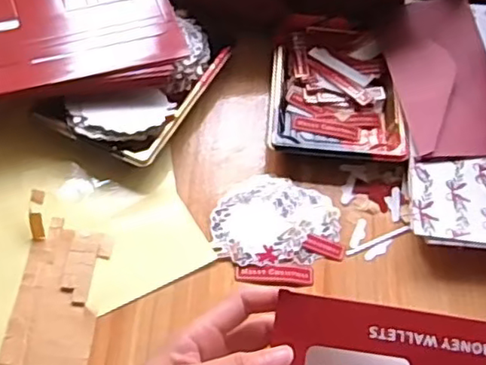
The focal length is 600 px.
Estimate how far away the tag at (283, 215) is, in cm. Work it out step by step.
Endpoints: (210, 221), (340, 221)
Physical size ~ 10.2 cm
Apparent size = 340 - 210 = 130 px
Distance = focal length * physical size / apparent size = 600 * 10.2 / 130 = 47.1 cm
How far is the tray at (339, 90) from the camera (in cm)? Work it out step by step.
Endpoints: (338, 20), (338, 157)
Physical size ~ 12.0 cm
Apparent size = 157 - 20 = 137 px
Distance = focal length * physical size / apparent size = 600 * 12.0 / 137 = 52.6 cm
